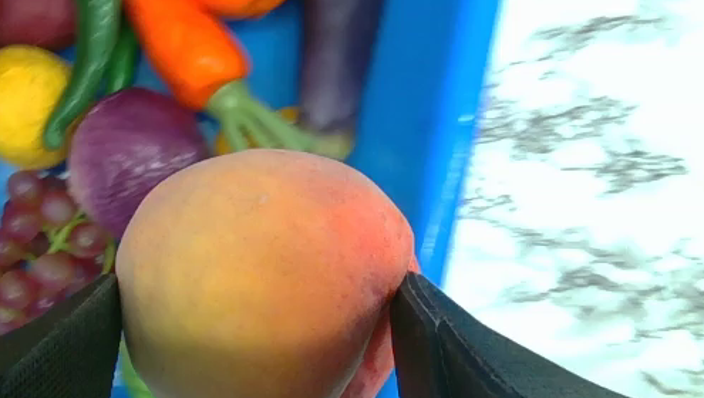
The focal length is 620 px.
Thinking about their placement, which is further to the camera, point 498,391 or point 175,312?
point 175,312

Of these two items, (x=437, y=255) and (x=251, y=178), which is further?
(x=437, y=255)

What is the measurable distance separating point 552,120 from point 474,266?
10.3 cm

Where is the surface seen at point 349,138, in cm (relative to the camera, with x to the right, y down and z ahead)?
(-0.2, -3.1, 31.7)

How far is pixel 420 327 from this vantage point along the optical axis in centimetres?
11.8

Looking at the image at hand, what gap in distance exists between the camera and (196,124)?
30.2cm

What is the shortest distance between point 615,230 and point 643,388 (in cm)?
10.3

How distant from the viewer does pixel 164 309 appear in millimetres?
121

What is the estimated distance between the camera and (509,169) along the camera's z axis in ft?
1.271

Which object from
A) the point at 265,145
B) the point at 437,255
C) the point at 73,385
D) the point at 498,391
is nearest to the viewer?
the point at 498,391

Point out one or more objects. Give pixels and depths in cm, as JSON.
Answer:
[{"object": "peach", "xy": [248, 275], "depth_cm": 11.8}]

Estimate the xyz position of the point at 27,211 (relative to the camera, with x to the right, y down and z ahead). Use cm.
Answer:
(-15.6, 0.6, 28.1)

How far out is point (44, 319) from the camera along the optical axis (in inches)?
4.18

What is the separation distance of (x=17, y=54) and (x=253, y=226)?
20.9 centimetres

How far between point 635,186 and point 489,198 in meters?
0.098

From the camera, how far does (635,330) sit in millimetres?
407

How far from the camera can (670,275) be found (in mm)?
413

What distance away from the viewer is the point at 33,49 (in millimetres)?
276
